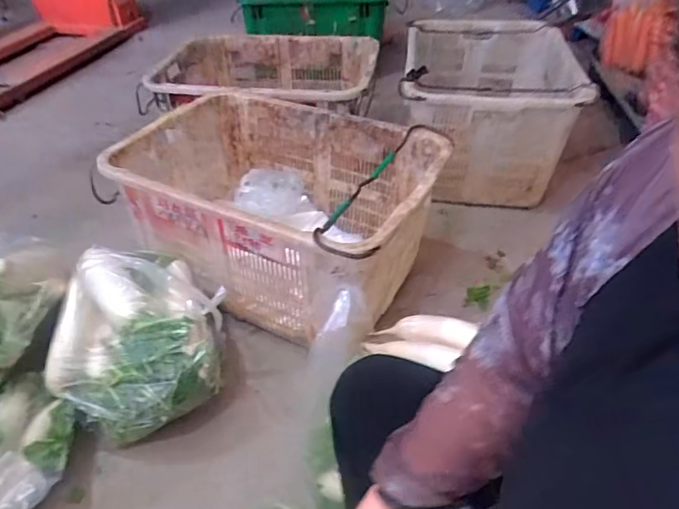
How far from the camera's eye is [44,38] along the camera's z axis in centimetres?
184.0

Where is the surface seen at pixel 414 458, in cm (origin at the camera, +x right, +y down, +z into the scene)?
(6.7, 18.8, 44.5)

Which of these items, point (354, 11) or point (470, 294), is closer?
point (470, 294)

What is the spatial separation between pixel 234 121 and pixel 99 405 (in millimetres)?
785

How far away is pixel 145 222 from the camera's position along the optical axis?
1036 millimetres

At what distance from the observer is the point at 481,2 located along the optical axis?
253.4cm

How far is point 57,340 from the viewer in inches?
33.27

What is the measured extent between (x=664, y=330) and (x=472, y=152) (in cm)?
111.1

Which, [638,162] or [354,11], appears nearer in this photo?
[638,162]

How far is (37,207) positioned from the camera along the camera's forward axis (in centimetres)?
133.5

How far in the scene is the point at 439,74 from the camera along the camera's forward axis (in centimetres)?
165.7

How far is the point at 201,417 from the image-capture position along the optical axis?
0.924 meters

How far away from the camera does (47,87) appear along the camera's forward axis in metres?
1.752

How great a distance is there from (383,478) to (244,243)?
1.806 ft

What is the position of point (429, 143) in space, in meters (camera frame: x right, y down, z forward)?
(0.193, -0.243, 1.077)

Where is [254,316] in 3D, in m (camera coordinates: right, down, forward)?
(-0.196, 0.142, 1.069)

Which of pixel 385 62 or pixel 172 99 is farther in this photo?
pixel 385 62

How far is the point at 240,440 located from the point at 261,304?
0.277 metres

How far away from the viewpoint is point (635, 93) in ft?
5.296

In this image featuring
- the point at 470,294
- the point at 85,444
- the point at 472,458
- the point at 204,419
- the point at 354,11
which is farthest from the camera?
the point at 354,11

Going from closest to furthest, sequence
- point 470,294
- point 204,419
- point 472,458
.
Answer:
1. point 472,458
2. point 204,419
3. point 470,294

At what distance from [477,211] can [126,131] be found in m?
1.290

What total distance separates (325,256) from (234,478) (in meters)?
0.455
